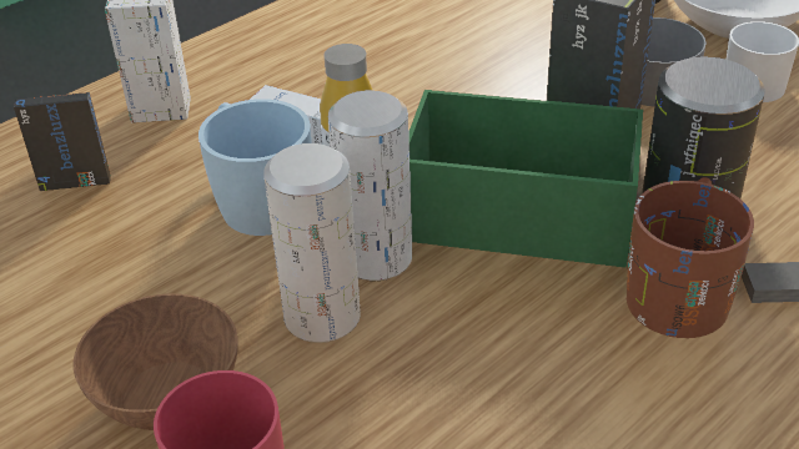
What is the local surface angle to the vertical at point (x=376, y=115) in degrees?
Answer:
90 degrees
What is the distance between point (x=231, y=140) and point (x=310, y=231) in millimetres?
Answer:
205 millimetres
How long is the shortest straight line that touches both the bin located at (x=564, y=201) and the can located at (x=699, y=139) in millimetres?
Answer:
8 millimetres
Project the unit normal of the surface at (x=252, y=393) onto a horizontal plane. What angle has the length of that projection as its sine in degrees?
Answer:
90 degrees
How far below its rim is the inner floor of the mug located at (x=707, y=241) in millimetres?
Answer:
74 millimetres
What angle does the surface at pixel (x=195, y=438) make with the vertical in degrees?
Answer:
1 degree
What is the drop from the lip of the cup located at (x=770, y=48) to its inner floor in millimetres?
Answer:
47 millimetres
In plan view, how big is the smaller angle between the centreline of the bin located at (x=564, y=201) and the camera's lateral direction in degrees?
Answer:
12 degrees
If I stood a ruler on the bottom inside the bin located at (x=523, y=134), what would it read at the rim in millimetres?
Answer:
71 millimetres
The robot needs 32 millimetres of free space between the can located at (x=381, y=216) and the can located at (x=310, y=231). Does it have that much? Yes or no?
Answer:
no
